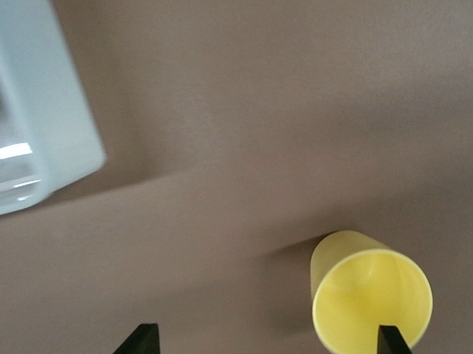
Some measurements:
Input: Is the box at (31,128) to the right of the cup at (370,301) or to the left of it, in the image?
A) right
B) left
Output: B
Input: With the box at (31,128) as the destination, does the cup at (370,301) travel closer to the camera or farther from the camera?
A) farther
B) closer
Output: B
Input: Going by the picture alone, is the box at (31,128) up or down from the cup at (370,301)? Choose one.
A) up
B) down
Output: A
